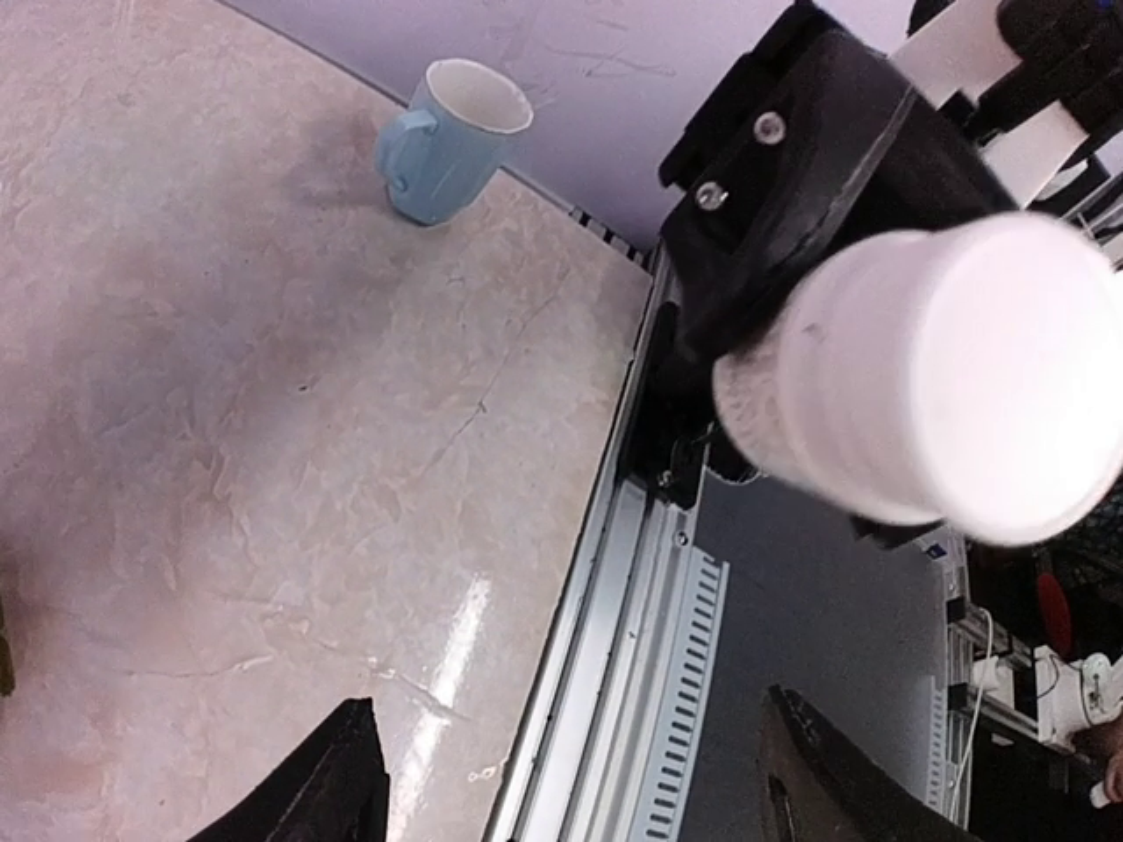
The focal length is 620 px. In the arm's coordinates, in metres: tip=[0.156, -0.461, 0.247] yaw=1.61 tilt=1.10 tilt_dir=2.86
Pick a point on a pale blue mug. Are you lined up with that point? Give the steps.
Pale blue mug: pixel (443, 149)
Going straight down, the gripper lands at: (322, 741)
Offset right in the image ≈ 0.000 m
Offset up in the image ≈ 0.349 m
Image right, in the arm's axes = (cos(yaw), sin(yaw)) = (cos(1.61), sin(1.61)) = (-0.039, 0.999)
Image up, in the arm's axes = (-sin(yaw), cos(yaw)) = (-0.999, -0.039)
Move = offset right × image right + offset up × image up = 0.000 × (-0.039, 0.999) + 0.349 × (-0.999, -0.039) = (-0.349, -0.014) m
New position = tip + move = (0.156, -0.461) + (-0.349, -0.014) = (-0.193, -0.475) m
Distance to move = √((-0.349)² + (-0.014)²) = 0.349 m
Lined up (within 0.02 m)? 0.349 ≥ 0.02, so no
